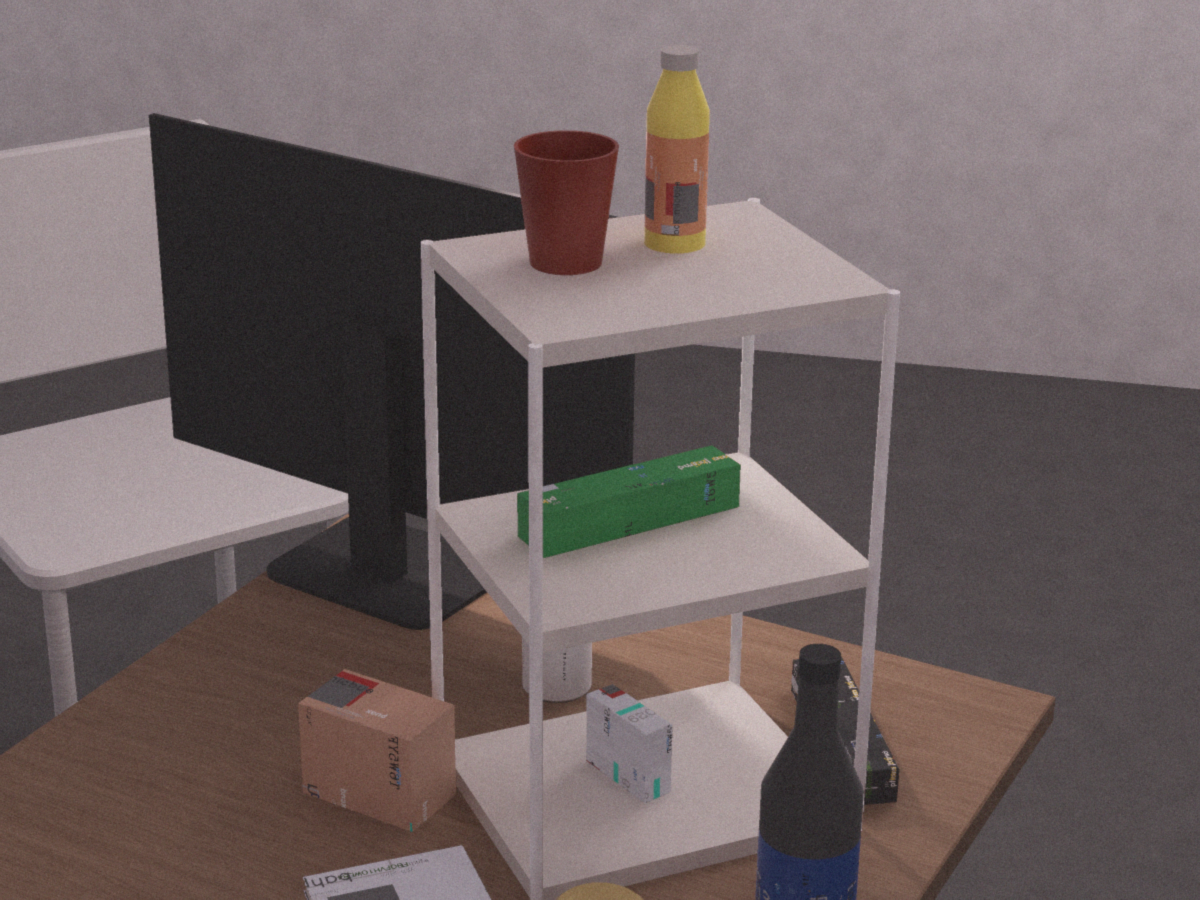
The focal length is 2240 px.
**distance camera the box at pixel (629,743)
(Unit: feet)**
6.3 ft.

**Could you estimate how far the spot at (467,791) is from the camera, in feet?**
6.4 ft.

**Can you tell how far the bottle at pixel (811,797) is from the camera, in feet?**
5.3 ft.

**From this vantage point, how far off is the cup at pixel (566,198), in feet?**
5.6 ft.

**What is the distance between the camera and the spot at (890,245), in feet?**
14.3 ft.

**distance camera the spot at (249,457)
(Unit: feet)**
7.9 ft.

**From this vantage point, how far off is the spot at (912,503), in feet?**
12.8 ft.

